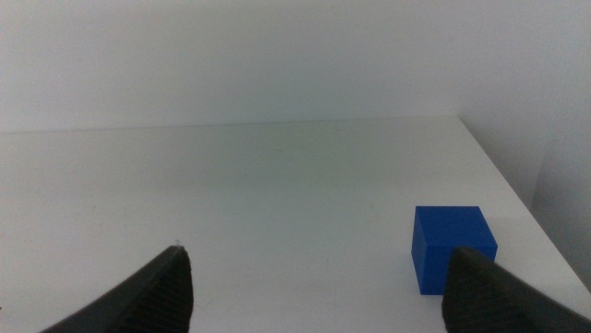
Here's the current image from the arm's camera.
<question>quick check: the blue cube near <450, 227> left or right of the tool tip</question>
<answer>right</answer>
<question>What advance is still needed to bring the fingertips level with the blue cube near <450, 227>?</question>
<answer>approx. 19.1 centimetres</answer>
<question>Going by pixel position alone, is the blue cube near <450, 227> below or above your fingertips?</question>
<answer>above</answer>
